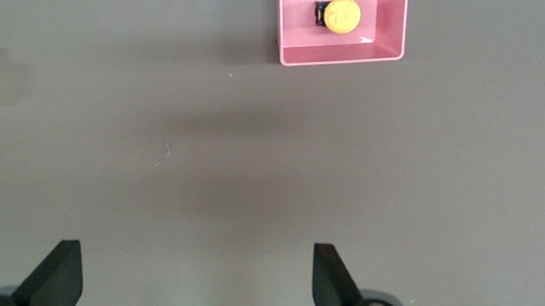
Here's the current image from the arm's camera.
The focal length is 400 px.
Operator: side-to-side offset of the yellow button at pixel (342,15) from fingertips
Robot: 13.8 cm to the right.
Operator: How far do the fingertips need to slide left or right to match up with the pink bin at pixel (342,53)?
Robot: 15.5 cm to the right, more or less.
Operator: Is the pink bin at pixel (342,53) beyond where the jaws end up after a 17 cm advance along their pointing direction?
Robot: Yes.
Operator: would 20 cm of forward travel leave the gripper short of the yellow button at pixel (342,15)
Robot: Yes.
